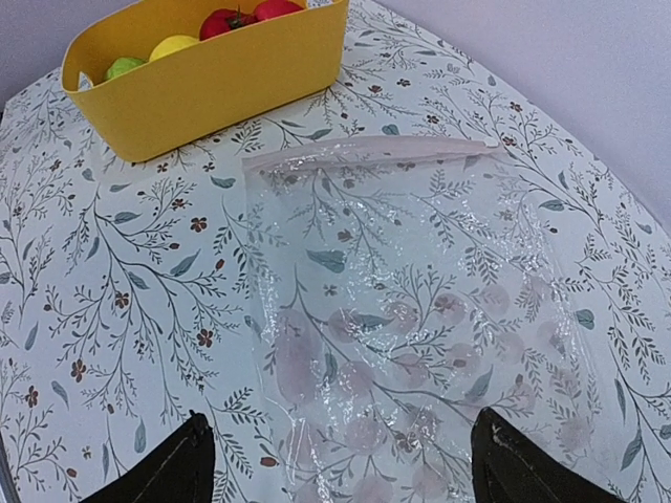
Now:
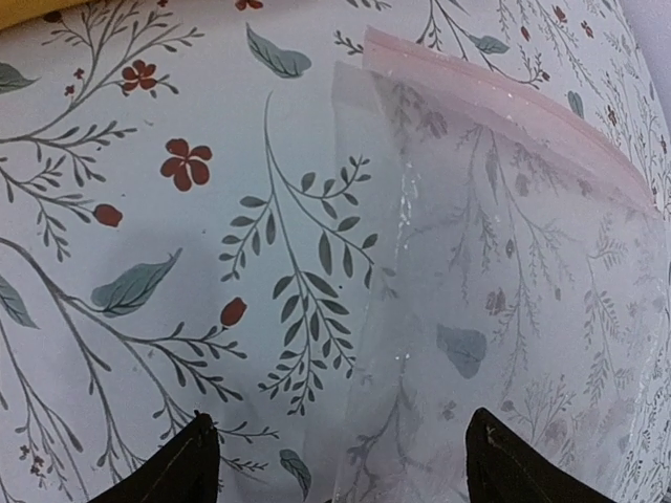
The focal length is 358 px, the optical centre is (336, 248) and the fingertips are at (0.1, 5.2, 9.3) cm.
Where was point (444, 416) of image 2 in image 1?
[329, 293]
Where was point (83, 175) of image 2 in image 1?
[164, 237]
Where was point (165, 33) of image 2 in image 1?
[183, 188]
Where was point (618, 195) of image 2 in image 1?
[446, 156]
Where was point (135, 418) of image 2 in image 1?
[185, 312]
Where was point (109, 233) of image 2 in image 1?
[175, 251]
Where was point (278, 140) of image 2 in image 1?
[228, 208]
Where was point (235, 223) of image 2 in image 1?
[217, 236]
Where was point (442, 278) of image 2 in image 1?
[307, 232]
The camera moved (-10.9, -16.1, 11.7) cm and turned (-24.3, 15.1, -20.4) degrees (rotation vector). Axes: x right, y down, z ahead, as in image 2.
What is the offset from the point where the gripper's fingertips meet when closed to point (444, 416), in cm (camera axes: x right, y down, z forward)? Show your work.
Match in image 1: (329, 293)
Lens distortion: noticeable, but triangulation still works here
Without the rotation = (329, 293) rotated by (24.3, -15.1, 20.4) degrees = (242, 115)
Shift in y = 115 − 416 = -301 px
Pixels from centre = 115 − 248 = -133 px
Depth = (focal length × move down − pixels from centre × move ahead) ÷ shift = (358 × (-16.1) − (-133) × 11.7) ÷ (-301) = (-5763.8 − (-1556.1)) ÷ (-301) = -4207.7 ÷ (-301) = 14.0 cm
Right of the camera ≈ 4.7 cm
Down from the camera ≈ 7.3 cm
From the fingertips = (right, down, depth) − fingertips = (4.7, 7.3, 14.0) − (0.1, 5.2, 9.3) = (4.6, 2.1, 4.7) cm
Between the fingers? no
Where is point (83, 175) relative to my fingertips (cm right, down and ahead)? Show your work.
Match in image 1: (164, 237)
Lens distortion: noticeable, but triangulation still works here
Without the rotation = (164, 237) rotated by (24.3, -15.1, 20.4) degrees = (37, -55)
Shift in y = -55 − 175 = -230 px
Pixels from centre = -55 − 248 = -303 px
Depth = (focal length × move down − pixels from centre × move ahead) ÷ shift = (358 × (-16.1) − (-303) × 11.7) ÷ (-230) = (-5763.8 − (-3545.1)) ÷ (-230) = -2218.7 ÷ (-230) = 9.6 cm
Right of the camera ≈ -8.4 cm
Down from the camera ≈ -2.4 cm
From the fingertips = (right, down, depth) − fingertips = (-8.4, -2.4, 9.6) − (0.1, 5.2, 9.3) = (-8.5, -7.6, 0.3) cm
Between the fingers? no
